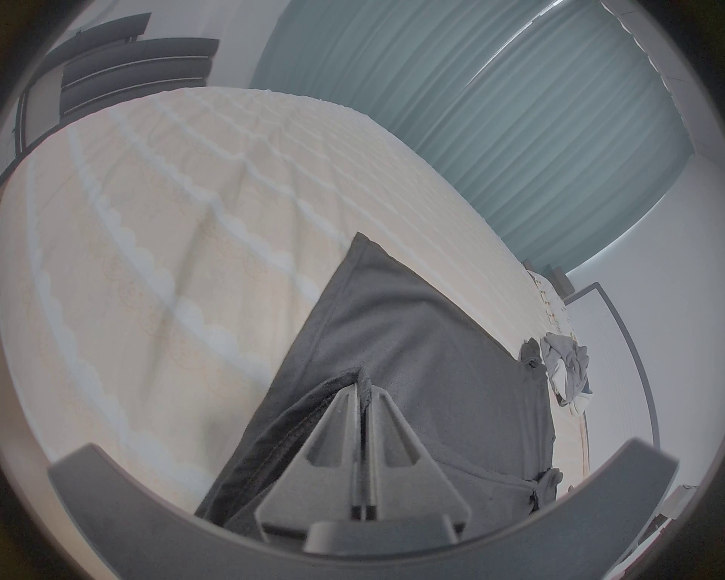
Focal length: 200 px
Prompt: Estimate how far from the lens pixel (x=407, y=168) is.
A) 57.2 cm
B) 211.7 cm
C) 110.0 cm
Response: A

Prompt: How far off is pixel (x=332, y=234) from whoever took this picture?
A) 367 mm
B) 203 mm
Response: B

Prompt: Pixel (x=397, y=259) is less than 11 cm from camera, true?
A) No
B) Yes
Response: A

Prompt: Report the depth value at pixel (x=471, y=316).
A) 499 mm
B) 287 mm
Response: B

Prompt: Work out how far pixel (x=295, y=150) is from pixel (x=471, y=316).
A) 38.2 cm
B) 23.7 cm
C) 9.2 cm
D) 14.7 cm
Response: A

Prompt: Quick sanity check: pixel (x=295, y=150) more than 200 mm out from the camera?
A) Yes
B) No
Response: A

